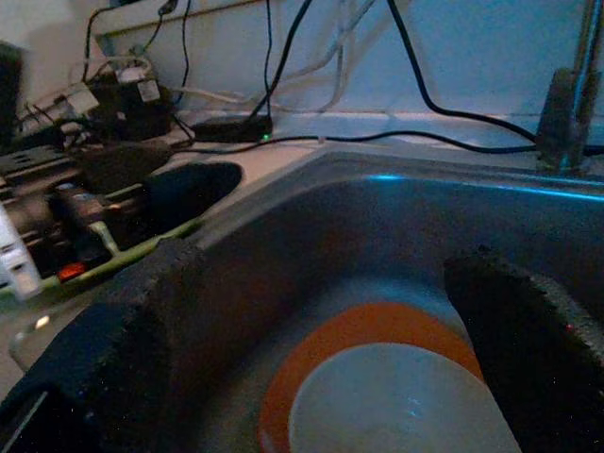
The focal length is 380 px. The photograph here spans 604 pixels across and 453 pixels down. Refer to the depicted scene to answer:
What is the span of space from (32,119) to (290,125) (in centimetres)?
53.5

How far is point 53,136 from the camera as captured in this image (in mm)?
567

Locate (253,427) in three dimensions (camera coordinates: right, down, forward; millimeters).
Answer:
(-42, 189, 341)

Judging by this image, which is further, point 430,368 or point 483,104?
point 483,104

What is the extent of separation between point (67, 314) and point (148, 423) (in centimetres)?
22.2

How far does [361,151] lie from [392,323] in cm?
21.4

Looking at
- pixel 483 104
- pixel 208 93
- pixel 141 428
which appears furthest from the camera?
pixel 208 93

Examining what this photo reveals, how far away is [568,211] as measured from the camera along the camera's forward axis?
1.061 feet

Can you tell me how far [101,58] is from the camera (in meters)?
0.820

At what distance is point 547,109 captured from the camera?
31.9cm

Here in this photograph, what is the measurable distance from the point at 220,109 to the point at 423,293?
1.538 ft

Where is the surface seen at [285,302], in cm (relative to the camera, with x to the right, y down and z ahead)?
(-1.6, 9.1, 41.7)

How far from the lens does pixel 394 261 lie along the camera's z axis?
1.446ft

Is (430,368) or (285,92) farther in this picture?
(285,92)

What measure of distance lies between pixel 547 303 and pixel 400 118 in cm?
44.4

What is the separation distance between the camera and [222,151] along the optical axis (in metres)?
0.565

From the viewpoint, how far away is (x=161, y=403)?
0.243 ft

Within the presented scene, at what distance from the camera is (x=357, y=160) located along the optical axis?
0.454 metres

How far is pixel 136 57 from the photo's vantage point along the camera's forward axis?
75.7 centimetres

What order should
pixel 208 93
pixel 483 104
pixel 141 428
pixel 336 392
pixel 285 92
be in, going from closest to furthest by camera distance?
1. pixel 141 428
2. pixel 336 392
3. pixel 483 104
4. pixel 285 92
5. pixel 208 93

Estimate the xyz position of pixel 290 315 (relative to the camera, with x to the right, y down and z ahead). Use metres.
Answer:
(-0.011, 0.107, 0.423)

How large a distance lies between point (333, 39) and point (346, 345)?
372 millimetres

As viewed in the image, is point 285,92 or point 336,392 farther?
point 285,92
